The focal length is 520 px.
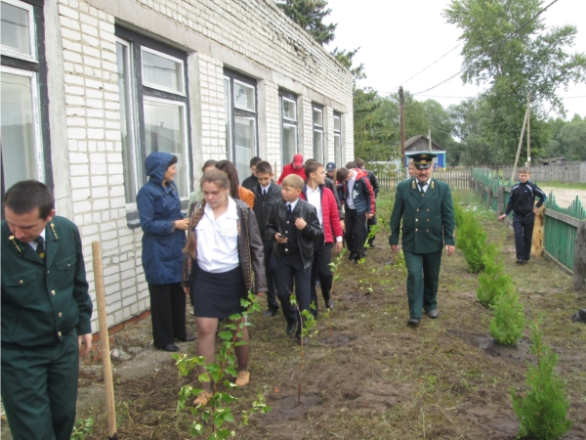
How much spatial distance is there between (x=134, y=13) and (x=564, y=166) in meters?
41.6

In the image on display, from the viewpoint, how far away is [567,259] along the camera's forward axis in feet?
27.5

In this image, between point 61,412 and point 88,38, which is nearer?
point 61,412

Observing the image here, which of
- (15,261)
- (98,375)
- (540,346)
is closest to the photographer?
(15,261)

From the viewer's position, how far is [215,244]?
373 centimetres

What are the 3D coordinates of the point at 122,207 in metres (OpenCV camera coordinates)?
(-1.73, -0.12, 5.32)

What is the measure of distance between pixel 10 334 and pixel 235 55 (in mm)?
6368

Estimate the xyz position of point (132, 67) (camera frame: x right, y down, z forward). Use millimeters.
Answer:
(-1759, -1663, 5734)

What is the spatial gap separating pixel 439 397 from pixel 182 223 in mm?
2561

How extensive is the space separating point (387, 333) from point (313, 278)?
960 mm

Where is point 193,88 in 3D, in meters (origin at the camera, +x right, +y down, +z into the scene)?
(-1.29, -1.71, 6.80)

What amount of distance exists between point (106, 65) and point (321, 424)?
3.85 metres

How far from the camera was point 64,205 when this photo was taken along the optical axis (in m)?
4.53

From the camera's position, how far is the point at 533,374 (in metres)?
3.28

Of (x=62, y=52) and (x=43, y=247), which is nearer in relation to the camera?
(x=43, y=247)

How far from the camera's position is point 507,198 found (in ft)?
48.8

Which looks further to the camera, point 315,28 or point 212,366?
point 315,28

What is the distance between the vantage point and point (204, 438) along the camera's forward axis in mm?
3318

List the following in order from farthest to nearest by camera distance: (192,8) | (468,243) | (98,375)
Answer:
(468,243)
(192,8)
(98,375)

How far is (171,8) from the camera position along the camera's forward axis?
624 cm

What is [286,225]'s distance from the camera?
5012 mm

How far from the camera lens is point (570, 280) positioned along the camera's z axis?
25.7ft

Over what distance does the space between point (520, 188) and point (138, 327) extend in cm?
691
